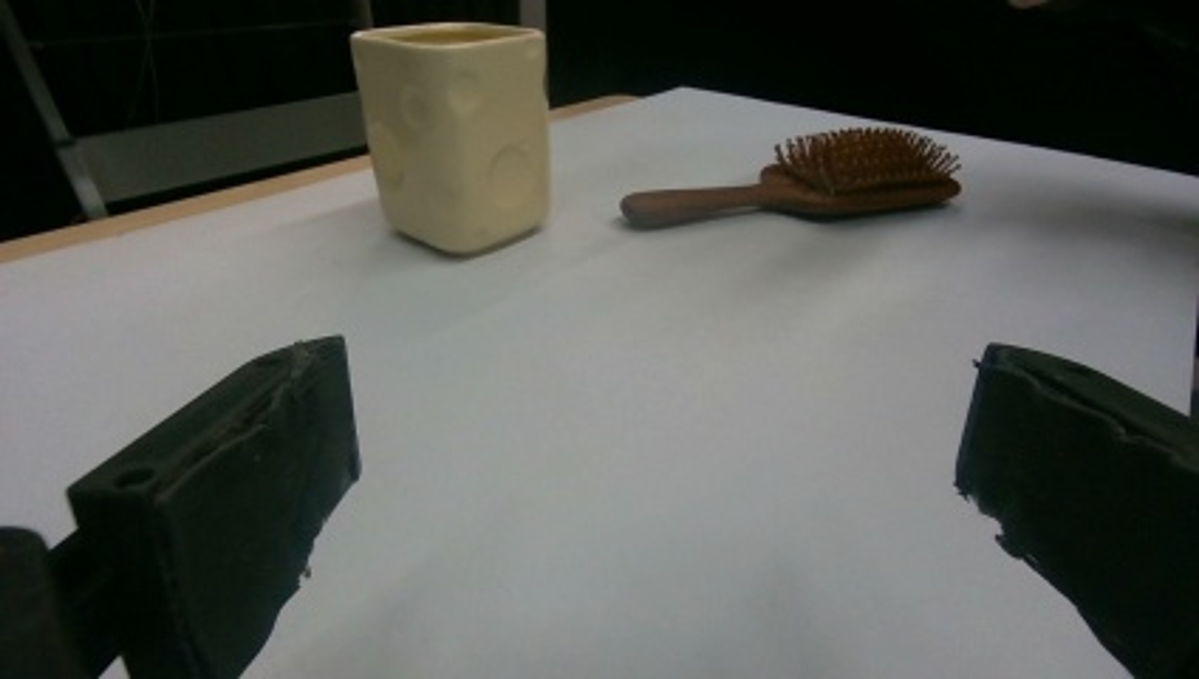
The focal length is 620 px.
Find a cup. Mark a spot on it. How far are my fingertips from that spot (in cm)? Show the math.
Where the fingertips would meet: at (651, 380), depth ≈ 11.4 cm
Cup: at (451, 77), depth ≈ 29.0 cm
Forward = object depth − fingertip depth = 29.0 − 11.4 = 17.6 cm
Right of the fingertips ≈ -8.0 cm
Down from the fingertips ≈ -13.2 cm
Total distance = √(forward² + right² + down²) = √(17.6² + (-8.0)² + (-13.2)²) = 23.4 cm
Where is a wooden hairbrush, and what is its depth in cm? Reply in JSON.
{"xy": [855, 171], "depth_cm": 39.8}
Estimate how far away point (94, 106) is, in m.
1.36
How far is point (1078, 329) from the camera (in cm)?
29.1
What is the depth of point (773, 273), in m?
0.34
